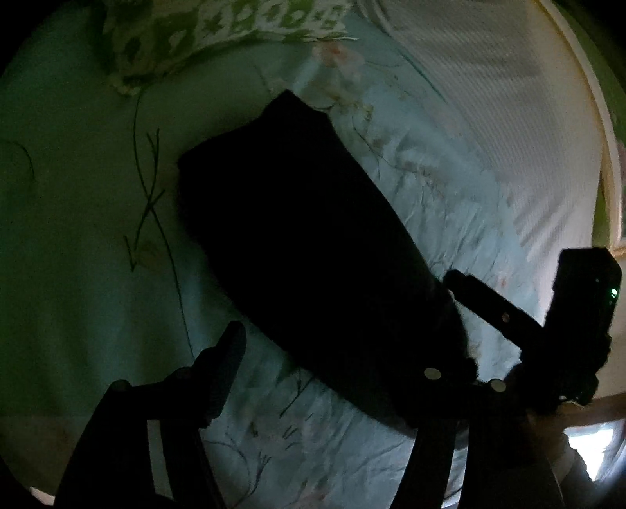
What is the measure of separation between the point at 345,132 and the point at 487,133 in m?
0.379

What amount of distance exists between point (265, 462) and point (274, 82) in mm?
327

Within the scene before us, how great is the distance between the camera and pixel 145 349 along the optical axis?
0.365ft

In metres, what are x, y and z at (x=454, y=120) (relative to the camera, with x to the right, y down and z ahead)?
(0.281, -0.272, 0.346)

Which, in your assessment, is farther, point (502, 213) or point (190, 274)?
point (502, 213)

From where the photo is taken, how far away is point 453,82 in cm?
30.7

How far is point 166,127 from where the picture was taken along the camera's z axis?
13.3cm

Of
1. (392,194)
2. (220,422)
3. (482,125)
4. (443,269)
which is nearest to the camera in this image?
(220,422)

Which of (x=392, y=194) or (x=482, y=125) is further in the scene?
(x=482, y=125)

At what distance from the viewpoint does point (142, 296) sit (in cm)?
11.7

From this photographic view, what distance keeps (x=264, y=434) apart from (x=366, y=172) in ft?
0.834

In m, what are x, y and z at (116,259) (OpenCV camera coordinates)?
(-0.114, -0.001, 0.110)

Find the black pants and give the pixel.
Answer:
[297, 219]

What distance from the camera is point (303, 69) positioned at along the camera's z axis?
0.681ft

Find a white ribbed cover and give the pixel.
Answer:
(489,98)

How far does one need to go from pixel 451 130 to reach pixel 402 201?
242 mm

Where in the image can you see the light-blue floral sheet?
[89, 274]

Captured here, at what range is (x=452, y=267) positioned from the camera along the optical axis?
0.310m

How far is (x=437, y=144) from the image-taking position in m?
0.321

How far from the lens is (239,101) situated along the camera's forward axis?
165 millimetres
